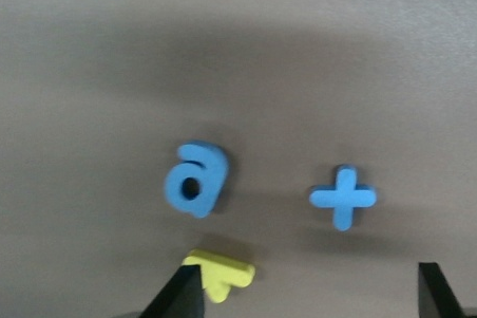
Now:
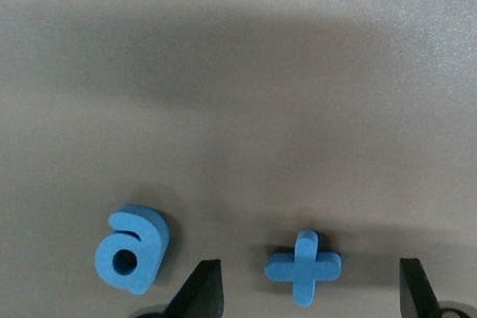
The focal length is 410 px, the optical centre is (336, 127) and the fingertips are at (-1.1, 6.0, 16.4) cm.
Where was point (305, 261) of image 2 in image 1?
[345, 189]
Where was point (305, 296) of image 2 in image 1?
[344, 221]
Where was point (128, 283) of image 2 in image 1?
[192, 208]
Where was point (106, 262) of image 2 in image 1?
[174, 188]
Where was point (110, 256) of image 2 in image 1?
[178, 183]
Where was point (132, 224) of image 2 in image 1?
[198, 155]
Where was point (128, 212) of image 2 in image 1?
[195, 145]
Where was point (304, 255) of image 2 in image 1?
[344, 184]
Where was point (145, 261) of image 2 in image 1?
[208, 188]
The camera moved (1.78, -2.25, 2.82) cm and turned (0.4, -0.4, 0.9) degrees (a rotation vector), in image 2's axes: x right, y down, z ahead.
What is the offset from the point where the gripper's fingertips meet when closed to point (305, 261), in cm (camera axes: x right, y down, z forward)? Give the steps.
Same point in image 1: (345, 189)
Lens distortion: small
With the camera's turn undone = (345, 189) rotated by (-0.4, 0.4, -0.9) degrees = (349, 192)
Disparity in y = 192 - 261 = -69 px
Pixels from centre = 192 - 127 = 65 px
Depth = (focal length × move down - pixels from centre × move ahead) / disparity = (410 × (-2.25) - 65 × 2.82) / (-69) = (-922.5 - 183.3) / (-69) = -1105.8 / (-69) = 16.0 cm
Right of the camera = (x - centre x) × depth / focal length = (305 - 336) × 16.0 / 410 = -1.2 cm
Down from the camera = (y - centre y) × depth / focal length = (261 - 127) × 16.0 / 410 = 5.2 cm
Offset = (right, down, depth) - fingertips = (-1.2, 5.2, 16.0) - (-1.1, 6.0, 16.4) = (-0.1, -0.8, -0.4) cm
Would the fingertips close on that exact spot? yes
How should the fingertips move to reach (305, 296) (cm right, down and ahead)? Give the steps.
Same point in image 1: (344, 221)
Lens distortion: small
With the camera's turn undone = (344, 221) rotated by (-0.4, 0.4, -0.9) degrees = (348, 224)
Disparity in y = 224 - 296 = -72 px
Pixels from centre = 224 - 127 = 97 px
Depth = (focal length × move down - pixels from centre × move ahead) / disparity = (410 × (-2.25) - 97 × 2.82) / (-72) = (-922.5 - 273.54) / (-72) = -1196.04 / (-72) = 16.6 cm
Right of the camera = (x - centre x) × depth / focal length = (305 - 336) × 16.6 / 410 = -1.3 cm
Down from the camera = (y - centre y) × depth / focal length = (296 - 127) × 16.6 / 410 = 6.8 cm
Offset = (right, down, depth) - fingertips = (-1.3, 6.8, 16.6) - (-1.1, 6.0, 16.4) = (-0.2, 0.8, 0.2) cm
Would the fingertips close on that exact spot? yes
